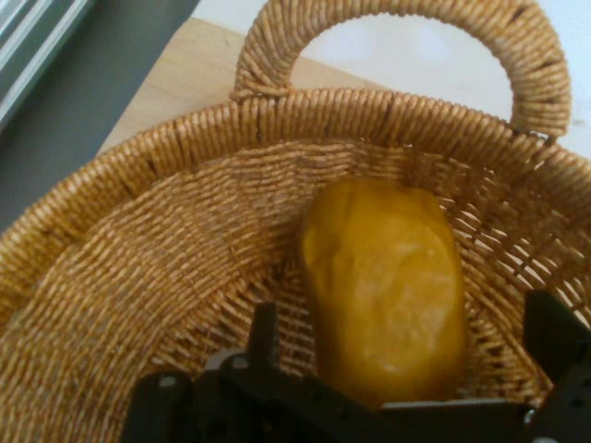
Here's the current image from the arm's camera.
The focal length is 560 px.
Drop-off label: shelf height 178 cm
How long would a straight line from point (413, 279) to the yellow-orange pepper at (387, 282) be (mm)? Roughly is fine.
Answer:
Approximately 9 mm.
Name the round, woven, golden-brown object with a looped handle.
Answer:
A wicker basket
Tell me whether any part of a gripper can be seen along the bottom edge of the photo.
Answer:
Yes, dark gripper parts
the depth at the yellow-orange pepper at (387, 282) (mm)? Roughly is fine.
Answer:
Approximately 189 mm.
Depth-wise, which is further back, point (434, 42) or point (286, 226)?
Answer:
Point (434, 42).
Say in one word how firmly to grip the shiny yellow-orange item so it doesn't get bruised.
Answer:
Gently
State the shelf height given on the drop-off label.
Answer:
The shelf height on the label is 178 cm.
